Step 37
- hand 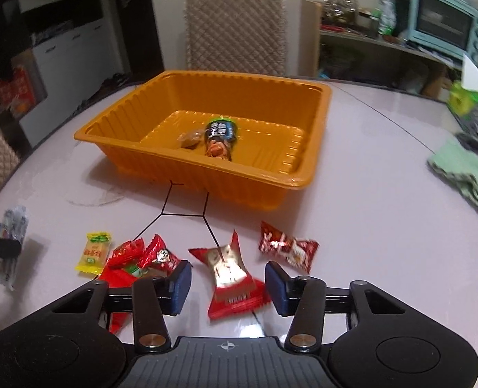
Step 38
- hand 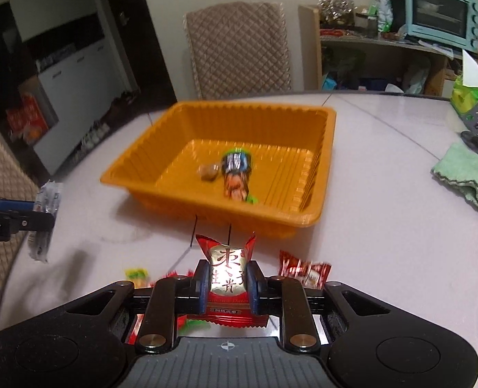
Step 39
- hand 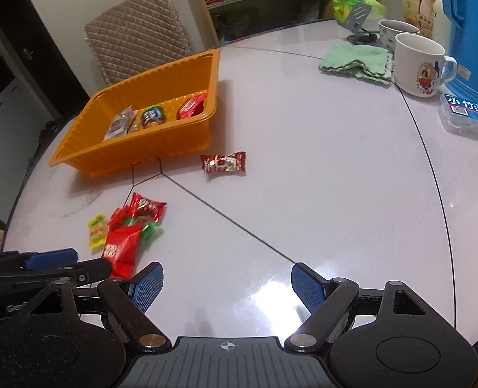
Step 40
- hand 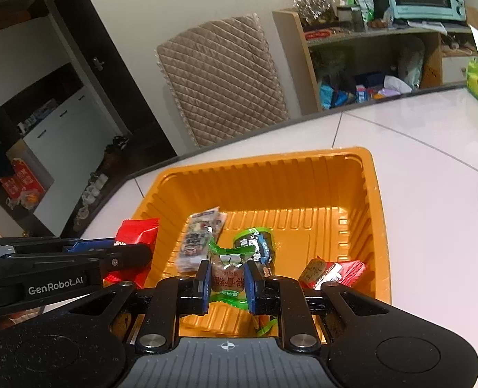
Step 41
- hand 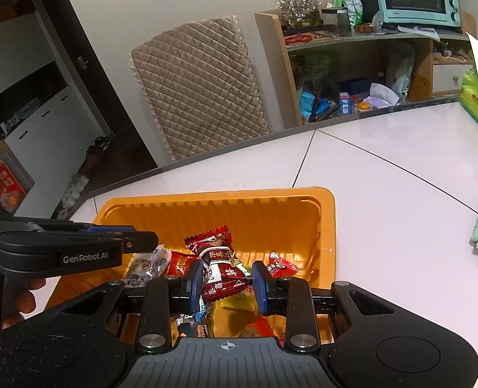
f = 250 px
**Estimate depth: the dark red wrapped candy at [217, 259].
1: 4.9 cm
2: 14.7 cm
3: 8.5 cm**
2

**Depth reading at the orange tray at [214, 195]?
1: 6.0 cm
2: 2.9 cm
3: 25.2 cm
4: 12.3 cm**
3

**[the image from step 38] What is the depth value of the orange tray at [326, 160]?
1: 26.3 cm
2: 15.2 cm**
1

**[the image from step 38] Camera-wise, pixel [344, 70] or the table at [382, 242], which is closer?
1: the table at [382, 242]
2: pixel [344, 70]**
1

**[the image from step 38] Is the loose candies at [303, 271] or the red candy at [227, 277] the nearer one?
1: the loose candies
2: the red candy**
2

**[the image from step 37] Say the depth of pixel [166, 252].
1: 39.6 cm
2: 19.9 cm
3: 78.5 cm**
2

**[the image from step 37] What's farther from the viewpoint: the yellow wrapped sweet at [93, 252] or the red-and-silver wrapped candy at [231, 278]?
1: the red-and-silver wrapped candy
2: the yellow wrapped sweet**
2

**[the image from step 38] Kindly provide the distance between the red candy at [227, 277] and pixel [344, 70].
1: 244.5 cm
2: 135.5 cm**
2

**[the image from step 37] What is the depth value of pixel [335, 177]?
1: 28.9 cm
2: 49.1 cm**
1

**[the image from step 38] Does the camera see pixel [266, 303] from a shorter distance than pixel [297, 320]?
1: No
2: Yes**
1

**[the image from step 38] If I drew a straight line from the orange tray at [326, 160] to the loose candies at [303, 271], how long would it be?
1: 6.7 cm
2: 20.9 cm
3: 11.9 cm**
3

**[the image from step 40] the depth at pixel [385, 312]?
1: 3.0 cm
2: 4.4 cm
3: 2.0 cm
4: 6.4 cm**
4

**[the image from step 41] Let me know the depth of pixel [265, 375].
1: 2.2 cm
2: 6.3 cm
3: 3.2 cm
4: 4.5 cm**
4

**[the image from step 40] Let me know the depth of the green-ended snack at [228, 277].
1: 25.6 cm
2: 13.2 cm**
2

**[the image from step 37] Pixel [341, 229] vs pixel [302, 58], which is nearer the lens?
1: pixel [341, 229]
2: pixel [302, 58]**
1

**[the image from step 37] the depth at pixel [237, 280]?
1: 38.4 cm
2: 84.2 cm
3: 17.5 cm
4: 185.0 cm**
3

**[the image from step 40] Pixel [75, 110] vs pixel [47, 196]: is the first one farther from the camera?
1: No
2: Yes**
2

